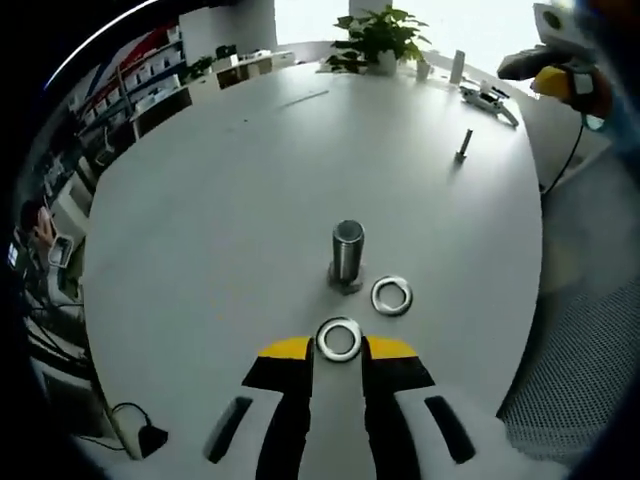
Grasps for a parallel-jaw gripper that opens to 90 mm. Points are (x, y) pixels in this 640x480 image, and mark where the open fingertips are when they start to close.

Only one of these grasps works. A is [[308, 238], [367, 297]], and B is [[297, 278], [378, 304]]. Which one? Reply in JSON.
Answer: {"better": "A", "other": "misses"}

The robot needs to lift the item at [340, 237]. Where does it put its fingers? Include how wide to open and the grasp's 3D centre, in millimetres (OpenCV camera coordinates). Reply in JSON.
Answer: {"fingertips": [[304, 253], [392, 264]], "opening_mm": 63, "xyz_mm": [10, 10, 148]}

